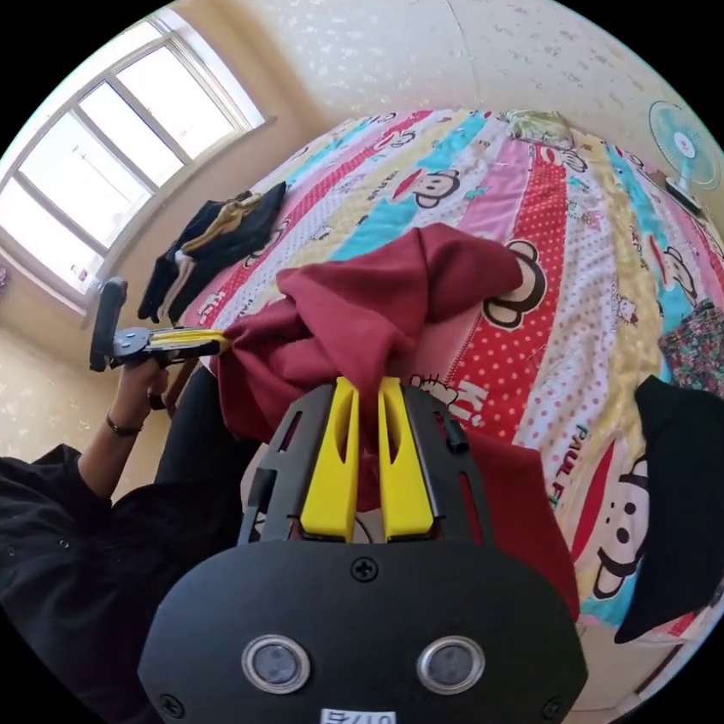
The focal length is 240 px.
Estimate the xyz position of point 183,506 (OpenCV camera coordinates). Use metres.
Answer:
(-0.394, 0.303, 0.373)

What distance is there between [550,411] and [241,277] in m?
0.821

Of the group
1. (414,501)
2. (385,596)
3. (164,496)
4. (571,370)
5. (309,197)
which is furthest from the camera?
(309,197)

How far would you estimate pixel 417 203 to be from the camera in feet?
1.818

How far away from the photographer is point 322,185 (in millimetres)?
784

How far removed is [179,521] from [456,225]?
889mm

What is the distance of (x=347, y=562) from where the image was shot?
0.042m

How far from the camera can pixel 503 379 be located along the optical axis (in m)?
0.302

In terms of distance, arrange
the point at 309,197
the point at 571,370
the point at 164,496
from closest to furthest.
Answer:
the point at 571,370 < the point at 164,496 < the point at 309,197

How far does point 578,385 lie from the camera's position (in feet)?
0.844

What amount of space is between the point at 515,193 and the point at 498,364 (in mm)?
502

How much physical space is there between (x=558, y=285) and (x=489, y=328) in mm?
176

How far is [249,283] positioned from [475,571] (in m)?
0.744

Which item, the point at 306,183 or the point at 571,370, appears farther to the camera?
the point at 306,183

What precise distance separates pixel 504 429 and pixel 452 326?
170 mm

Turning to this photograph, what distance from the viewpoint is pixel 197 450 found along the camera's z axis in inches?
17.74

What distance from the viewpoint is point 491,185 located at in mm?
496

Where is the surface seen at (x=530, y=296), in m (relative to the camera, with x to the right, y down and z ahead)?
(0.284, -0.117, 0.340)

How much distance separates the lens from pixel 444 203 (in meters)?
0.522

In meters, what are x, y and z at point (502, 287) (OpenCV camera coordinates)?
(0.225, -0.124, 0.341)

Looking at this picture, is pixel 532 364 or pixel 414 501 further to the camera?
pixel 532 364

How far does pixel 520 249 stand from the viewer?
38.4 cm

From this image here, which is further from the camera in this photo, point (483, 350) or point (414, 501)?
point (483, 350)
